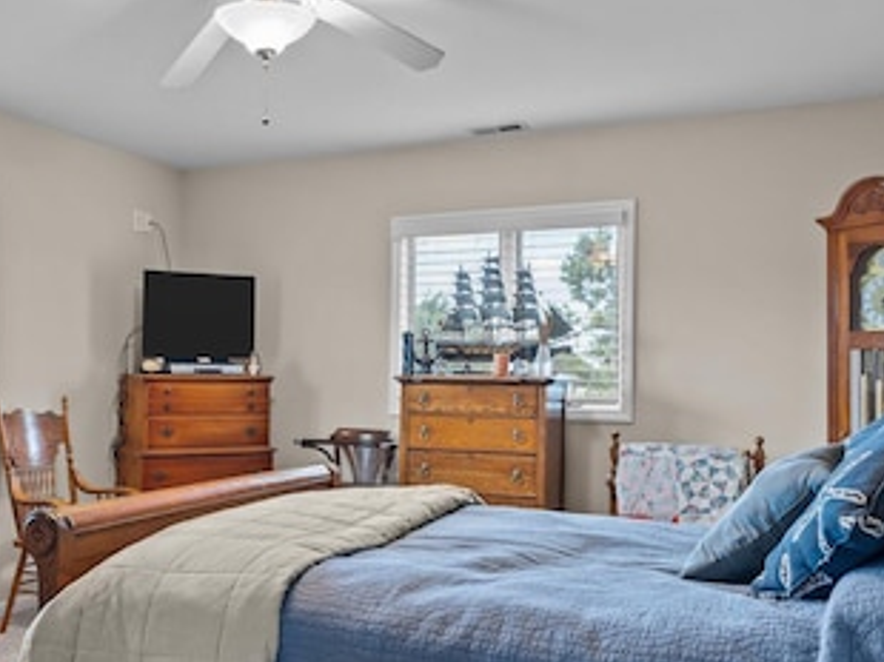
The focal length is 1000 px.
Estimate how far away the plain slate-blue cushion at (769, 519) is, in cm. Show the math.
Edges: (680, 574), (842, 446)
Physical size ≈ 43.2 cm
Apparent size = sqrt((842 - 680)^2 + (574 - 446)^2) = 206 px
Distance = focal length * physical size / apparent size = 1000 * 43.2 / 206 = 209.7 cm
